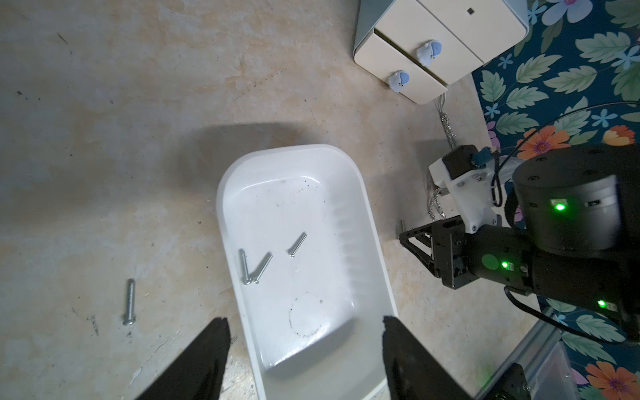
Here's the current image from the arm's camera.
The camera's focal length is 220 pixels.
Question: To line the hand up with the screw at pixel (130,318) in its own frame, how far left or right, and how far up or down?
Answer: Left 16.0 cm, then down 8.8 cm

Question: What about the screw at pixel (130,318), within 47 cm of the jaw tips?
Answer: Yes

